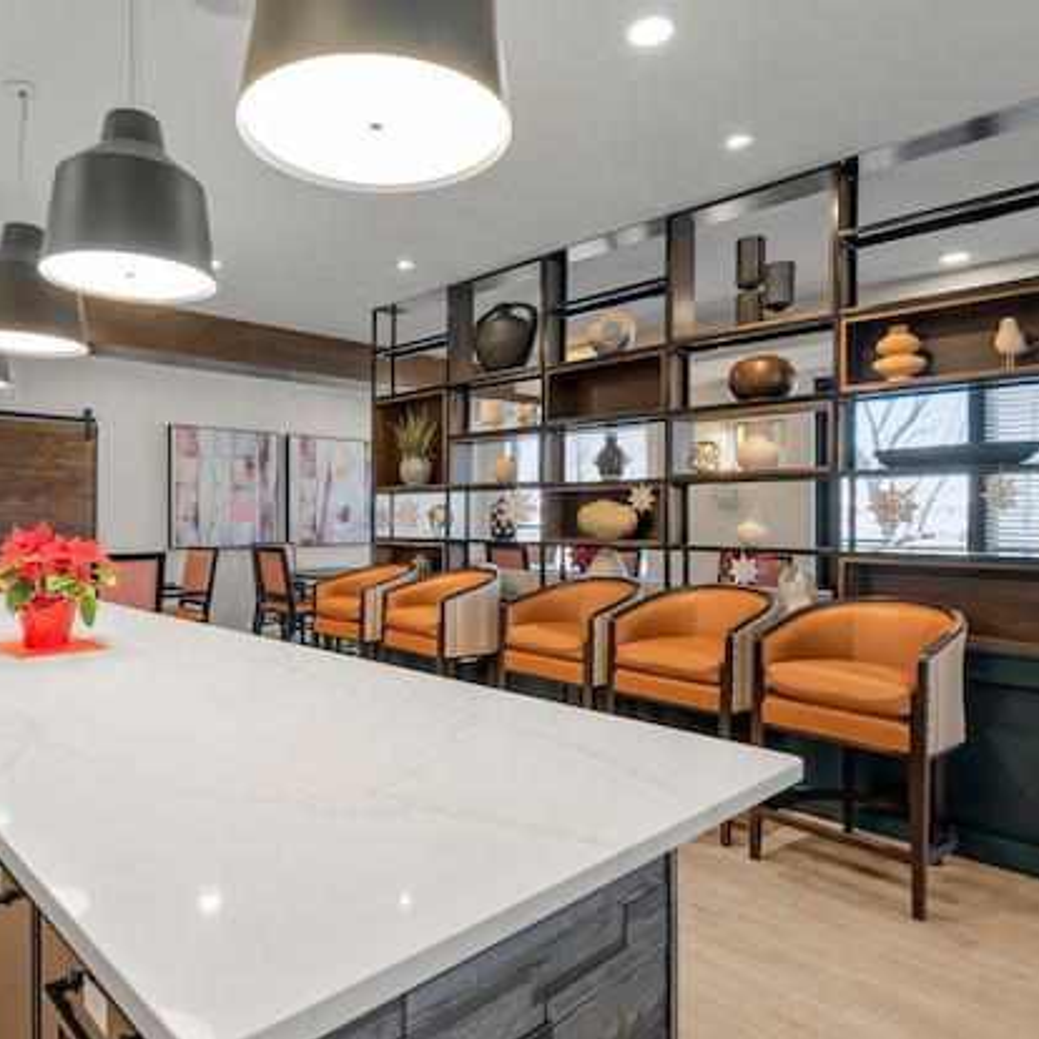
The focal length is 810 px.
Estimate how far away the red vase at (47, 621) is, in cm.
226.4
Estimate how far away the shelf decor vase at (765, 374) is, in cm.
367.6
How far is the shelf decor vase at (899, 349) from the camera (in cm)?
322.9
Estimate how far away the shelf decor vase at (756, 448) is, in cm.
378.0
